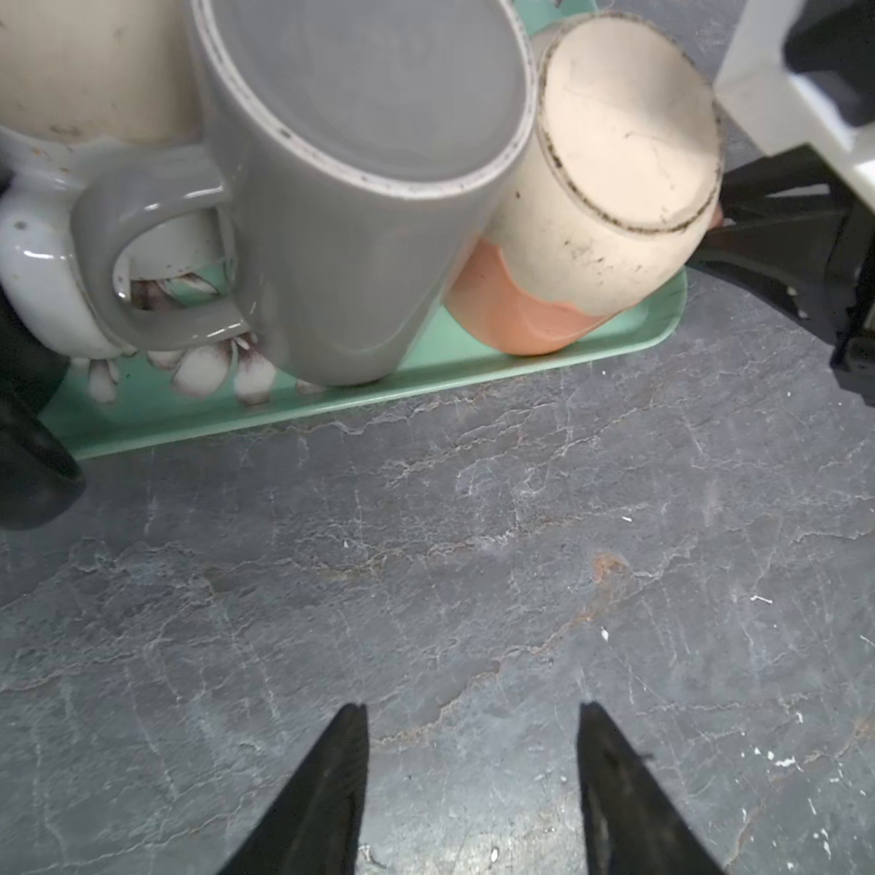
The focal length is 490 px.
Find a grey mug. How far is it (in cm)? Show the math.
Location: (355, 227)
Endpoints: (83, 193), (502, 193)
Apparent size = 502 - 83 = 419 px
Real size ≈ 9.5 cm
Depth = focal length · real size / apparent size = 490 · 9.5 / 419 = 11.1 cm
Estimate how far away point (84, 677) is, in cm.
15.7
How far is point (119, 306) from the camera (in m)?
0.133
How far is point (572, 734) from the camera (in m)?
0.210
